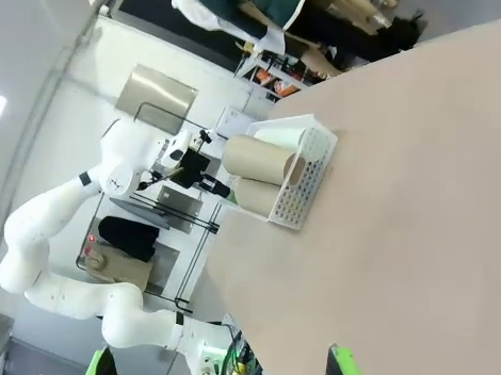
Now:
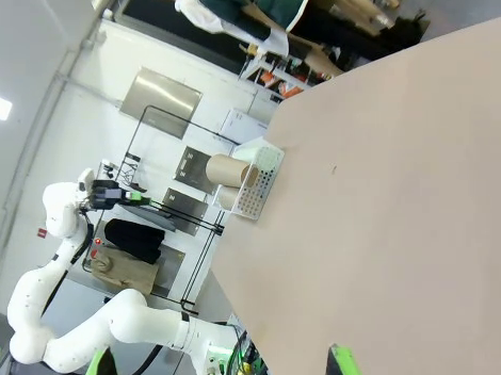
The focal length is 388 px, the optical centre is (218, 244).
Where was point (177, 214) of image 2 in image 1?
[171, 212]
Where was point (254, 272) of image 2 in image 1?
[249, 271]
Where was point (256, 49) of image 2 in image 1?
[252, 47]
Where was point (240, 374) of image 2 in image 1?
[234, 374]
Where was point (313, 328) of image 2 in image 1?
[310, 330]
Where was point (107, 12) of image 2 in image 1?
[103, 8]
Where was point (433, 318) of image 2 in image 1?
[432, 321]
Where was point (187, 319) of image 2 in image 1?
[181, 320]
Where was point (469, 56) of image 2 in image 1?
[470, 57]
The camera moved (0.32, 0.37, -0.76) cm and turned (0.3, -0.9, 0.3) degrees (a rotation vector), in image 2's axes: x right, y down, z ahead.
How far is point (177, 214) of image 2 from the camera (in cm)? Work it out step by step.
In image 1: (171, 212)
Lens distortion: small
With the camera's turn undone = (171, 212) rotated by (-0.3, 0.9, -0.3) degrees = (177, 214)
Shift in x = 177 - 177 = 0 px, too small to triangulate
Depth by eye ≈ 429.6 cm
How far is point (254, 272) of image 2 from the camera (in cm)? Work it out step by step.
In image 1: (249, 271)
Lens distortion: small
With the camera's turn undone = (249, 271) rotated by (-0.3, 0.9, -0.3) degrees = (255, 273)
Shift in x = 255 - 254 = 1 px, too small to triangulate
Depth by eye ≈ 87.0 cm
